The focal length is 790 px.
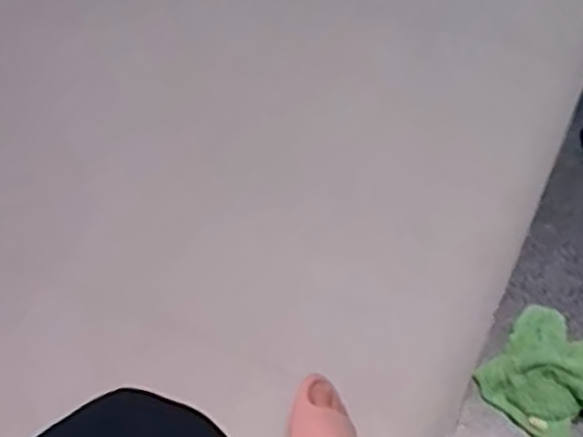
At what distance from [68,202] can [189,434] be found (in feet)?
4.717

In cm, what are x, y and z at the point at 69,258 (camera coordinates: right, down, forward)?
(-54.1, 9.8, 196.1)

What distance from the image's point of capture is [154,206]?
1974 mm

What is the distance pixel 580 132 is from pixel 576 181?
0.059m

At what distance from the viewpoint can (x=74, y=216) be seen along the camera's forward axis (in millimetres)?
1957

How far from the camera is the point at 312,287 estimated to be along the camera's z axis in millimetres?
2177

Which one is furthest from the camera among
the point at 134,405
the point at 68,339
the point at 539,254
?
the point at 68,339

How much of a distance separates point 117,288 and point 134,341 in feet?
0.447

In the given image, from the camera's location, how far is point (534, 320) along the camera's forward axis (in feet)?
2.183

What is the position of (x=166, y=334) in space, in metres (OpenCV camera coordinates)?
(-0.299, 0.279, 1.919)

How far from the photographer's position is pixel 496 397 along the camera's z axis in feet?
2.090

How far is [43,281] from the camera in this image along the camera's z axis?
1943 millimetres

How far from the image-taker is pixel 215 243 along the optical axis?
2.002 metres

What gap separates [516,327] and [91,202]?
1.498 meters

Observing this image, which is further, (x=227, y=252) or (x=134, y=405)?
(x=227, y=252)

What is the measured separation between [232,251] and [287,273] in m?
0.202

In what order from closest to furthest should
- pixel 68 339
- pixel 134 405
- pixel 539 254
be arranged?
pixel 134 405, pixel 539 254, pixel 68 339

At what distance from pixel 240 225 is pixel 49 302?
505mm

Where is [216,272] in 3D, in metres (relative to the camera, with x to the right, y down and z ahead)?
(-0.190, 0.137, 2.028)

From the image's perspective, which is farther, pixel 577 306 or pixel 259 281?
pixel 259 281

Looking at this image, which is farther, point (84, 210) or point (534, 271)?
point (84, 210)

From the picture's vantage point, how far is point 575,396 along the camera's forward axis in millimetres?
607

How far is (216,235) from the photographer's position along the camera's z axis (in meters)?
1.995
